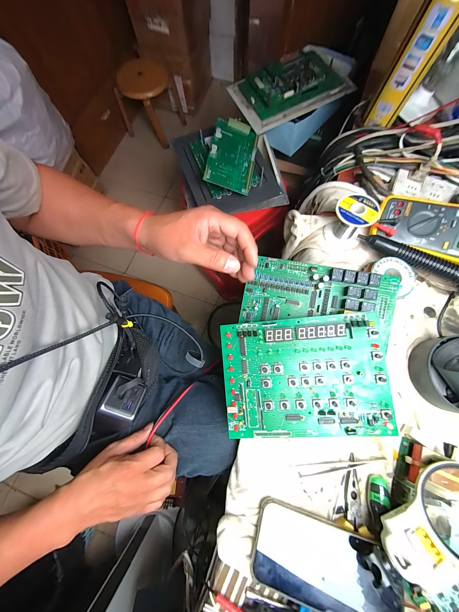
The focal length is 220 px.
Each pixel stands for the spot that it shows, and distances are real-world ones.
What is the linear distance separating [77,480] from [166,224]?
35.4 centimetres

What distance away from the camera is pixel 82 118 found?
1.024m

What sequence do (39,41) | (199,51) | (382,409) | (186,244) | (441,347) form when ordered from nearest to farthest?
(186,244) → (382,409) → (441,347) → (39,41) → (199,51)

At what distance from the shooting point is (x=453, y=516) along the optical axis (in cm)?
25.3

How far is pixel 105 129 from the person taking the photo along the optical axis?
1123 millimetres

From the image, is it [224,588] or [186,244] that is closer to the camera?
[186,244]

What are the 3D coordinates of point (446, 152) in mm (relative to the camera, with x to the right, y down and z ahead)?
(411, -290, 415)

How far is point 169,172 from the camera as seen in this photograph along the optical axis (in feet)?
4.664

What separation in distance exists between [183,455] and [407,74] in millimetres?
757

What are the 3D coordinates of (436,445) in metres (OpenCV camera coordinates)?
(0.291, 0.196, 0.308)

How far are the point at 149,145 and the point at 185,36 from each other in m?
0.509

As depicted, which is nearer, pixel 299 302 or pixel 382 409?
pixel 382 409

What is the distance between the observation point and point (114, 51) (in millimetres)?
989

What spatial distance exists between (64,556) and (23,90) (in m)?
1.354

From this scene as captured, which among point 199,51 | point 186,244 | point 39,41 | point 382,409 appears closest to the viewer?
point 186,244

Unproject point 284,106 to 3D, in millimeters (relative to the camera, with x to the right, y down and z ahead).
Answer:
(151, -544, 597)

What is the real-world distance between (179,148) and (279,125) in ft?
0.955

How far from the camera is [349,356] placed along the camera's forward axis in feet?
0.971

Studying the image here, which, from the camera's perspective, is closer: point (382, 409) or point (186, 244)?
point (186, 244)

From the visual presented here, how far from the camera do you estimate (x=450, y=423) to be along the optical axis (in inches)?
12.49

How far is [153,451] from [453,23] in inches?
31.13

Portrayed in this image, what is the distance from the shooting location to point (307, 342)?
30.6cm

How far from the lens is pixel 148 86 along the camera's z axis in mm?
1045
